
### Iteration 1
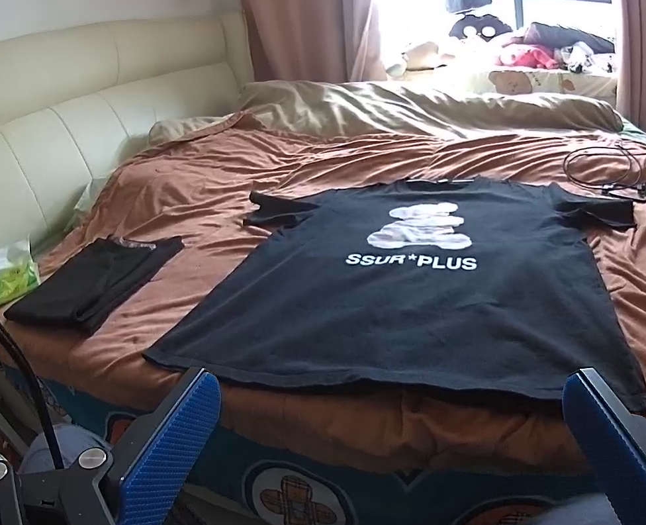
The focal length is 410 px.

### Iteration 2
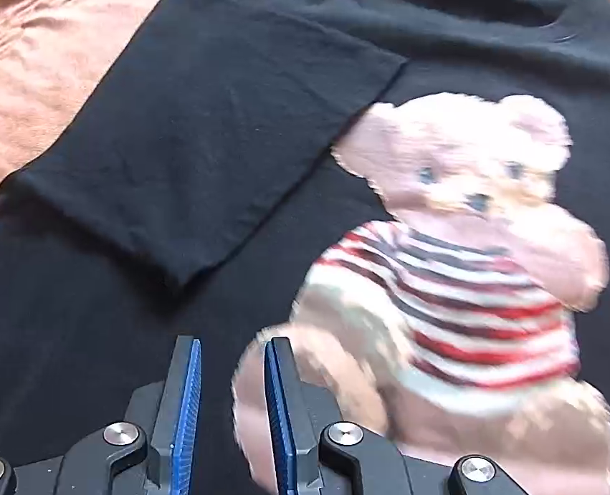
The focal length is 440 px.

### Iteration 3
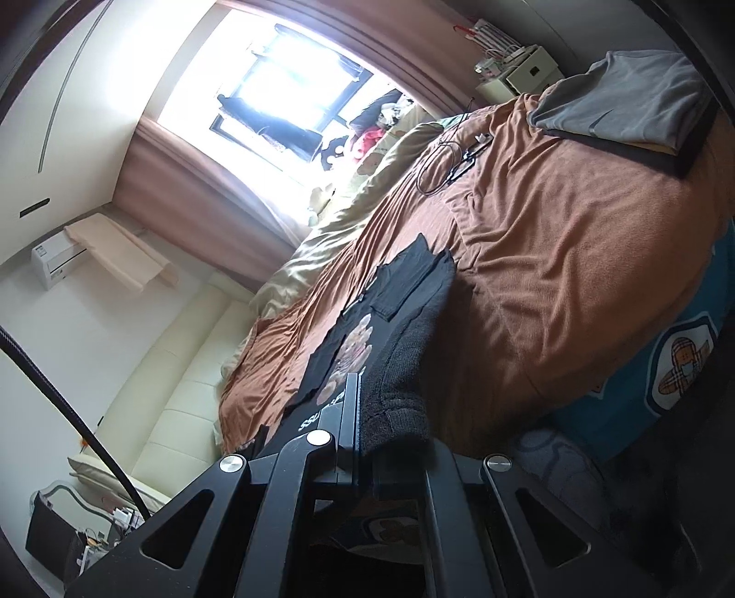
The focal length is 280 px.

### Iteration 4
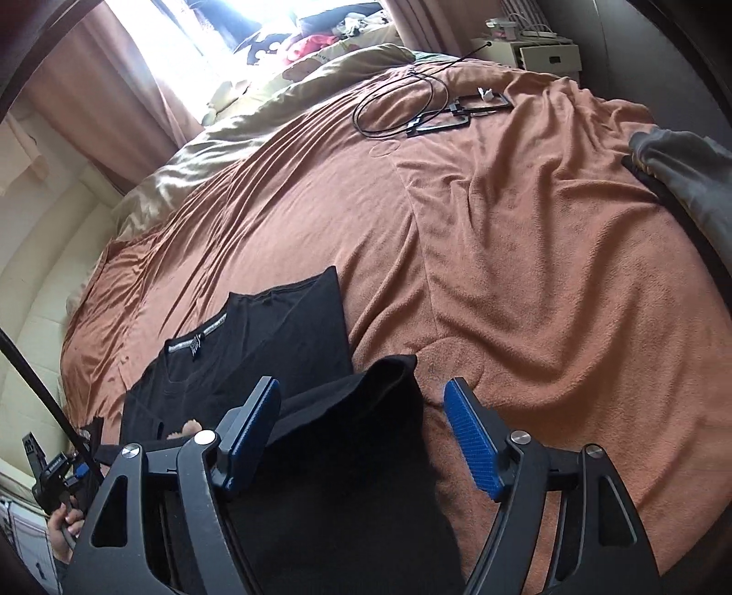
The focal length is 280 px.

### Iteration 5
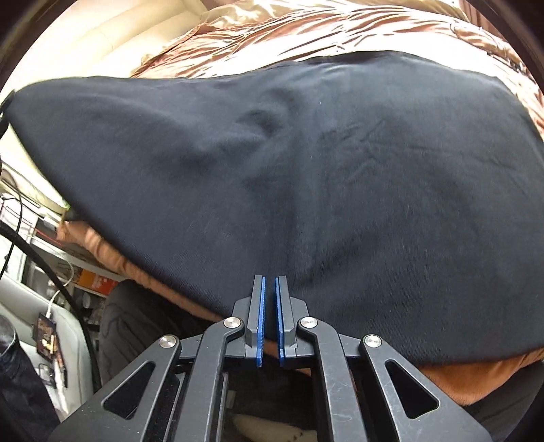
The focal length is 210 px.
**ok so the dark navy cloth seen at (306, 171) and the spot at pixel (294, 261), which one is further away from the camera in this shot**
the dark navy cloth seen at (306, 171)

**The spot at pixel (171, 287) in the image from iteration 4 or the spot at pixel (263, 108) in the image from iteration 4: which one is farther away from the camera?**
the spot at pixel (263, 108) in the image from iteration 4

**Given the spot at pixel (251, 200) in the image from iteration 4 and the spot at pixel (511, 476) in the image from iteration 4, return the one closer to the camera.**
the spot at pixel (511, 476) in the image from iteration 4

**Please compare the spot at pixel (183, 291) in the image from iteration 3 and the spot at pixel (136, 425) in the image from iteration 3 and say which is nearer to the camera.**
the spot at pixel (136, 425) in the image from iteration 3

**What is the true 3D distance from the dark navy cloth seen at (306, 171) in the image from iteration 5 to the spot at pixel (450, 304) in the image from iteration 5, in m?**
0.144 metres

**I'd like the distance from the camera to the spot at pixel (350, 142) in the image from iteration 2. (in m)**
0.254 metres

